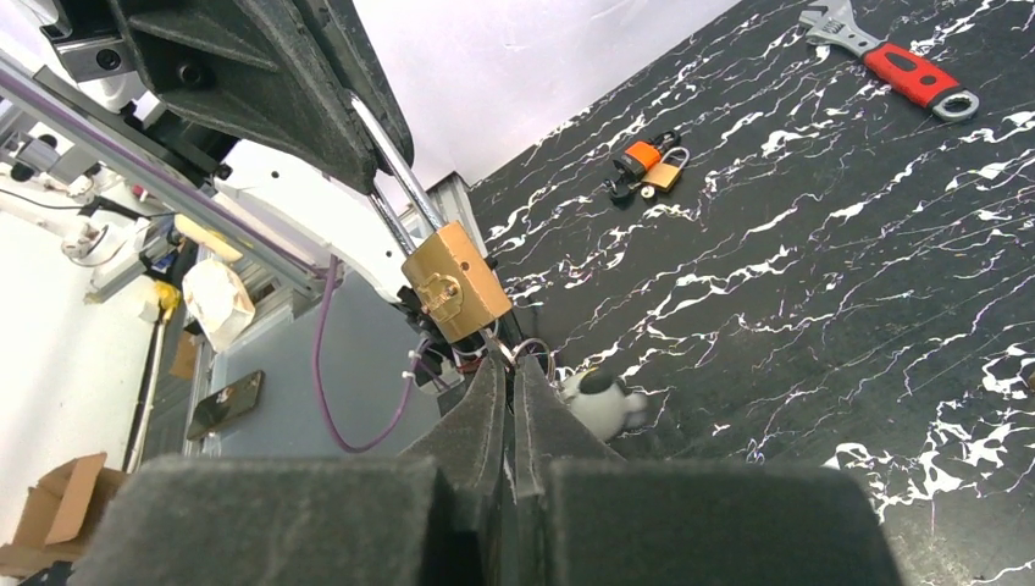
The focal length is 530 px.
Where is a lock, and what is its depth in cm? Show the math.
Pixel: (663, 176)
Endpoints: (643, 197), (687, 150)
Apparent span = √((687 - 643)² + (197 - 150)²) = 64 px
Physical span ≈ 8.1 cm
Distance = focal length · physical span / apparent span = 530 · 8.1 / 64 = 67.1 cm
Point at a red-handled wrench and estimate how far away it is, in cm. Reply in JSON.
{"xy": [914, 76], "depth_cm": 52.2}
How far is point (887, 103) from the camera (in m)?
0.54
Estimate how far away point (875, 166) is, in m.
0.51
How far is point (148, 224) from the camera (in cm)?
124.8
